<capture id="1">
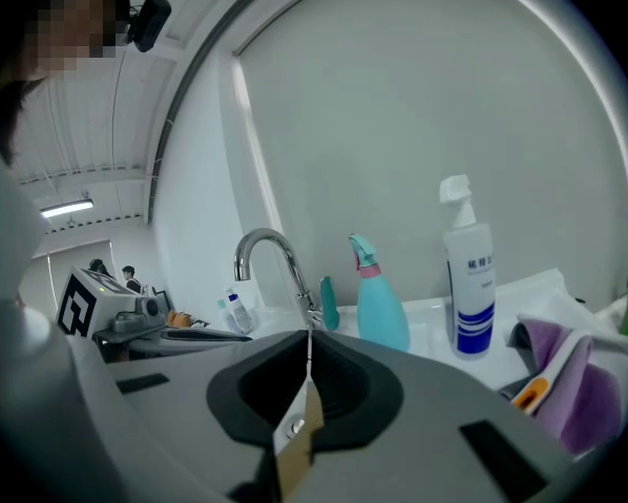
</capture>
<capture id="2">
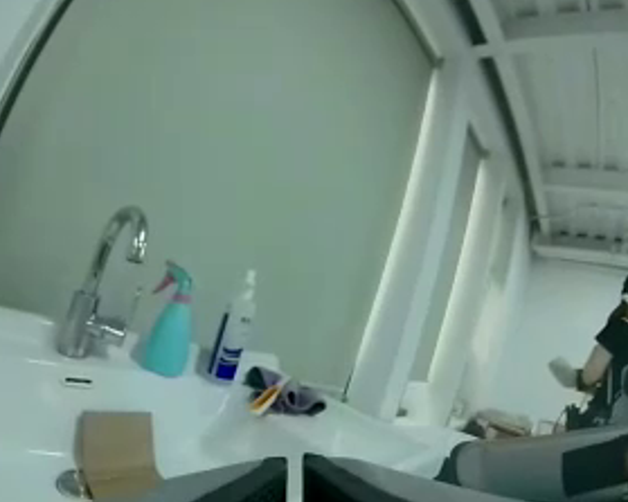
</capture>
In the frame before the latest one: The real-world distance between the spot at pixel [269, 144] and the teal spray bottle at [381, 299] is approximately 76.8 centimetres.
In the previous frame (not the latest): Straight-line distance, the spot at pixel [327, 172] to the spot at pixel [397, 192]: 24.6 centimetres.
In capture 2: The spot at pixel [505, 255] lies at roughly 301.6 centimetres from the camera.
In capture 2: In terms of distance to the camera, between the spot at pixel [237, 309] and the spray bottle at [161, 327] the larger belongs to the spot at pixel [237, 309].
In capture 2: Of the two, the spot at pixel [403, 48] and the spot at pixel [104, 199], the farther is the spot at pixel [403, 48].
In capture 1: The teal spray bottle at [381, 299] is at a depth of 21.4 centimetres.
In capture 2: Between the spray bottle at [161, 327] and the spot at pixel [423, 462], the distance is 50.3 centimetres.
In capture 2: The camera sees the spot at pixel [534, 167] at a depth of 274.6 centimetres.
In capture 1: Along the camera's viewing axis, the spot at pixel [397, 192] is 42.2 centimetres out.
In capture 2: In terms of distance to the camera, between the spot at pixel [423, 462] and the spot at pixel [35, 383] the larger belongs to the spot at pixel [423, 462].
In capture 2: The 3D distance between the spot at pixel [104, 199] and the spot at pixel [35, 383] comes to 46.8 centimetres.
